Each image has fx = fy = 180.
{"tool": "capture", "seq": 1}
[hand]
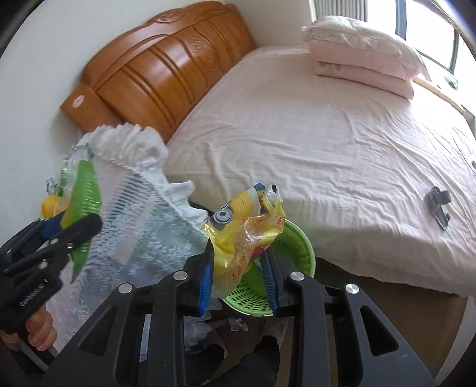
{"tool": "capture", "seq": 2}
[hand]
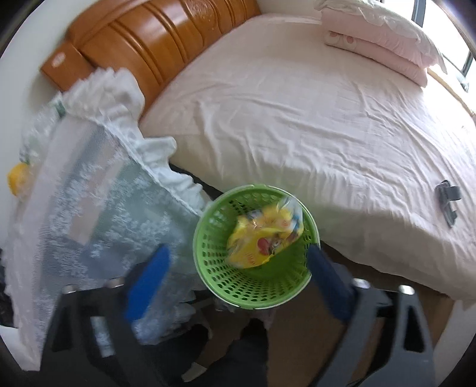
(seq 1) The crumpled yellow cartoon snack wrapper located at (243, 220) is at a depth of 0.106 m.
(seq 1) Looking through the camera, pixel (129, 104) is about 0.599 m away.
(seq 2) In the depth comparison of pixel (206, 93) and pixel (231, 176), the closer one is pixel (231, 176).
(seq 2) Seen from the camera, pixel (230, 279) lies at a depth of 0.460 m.
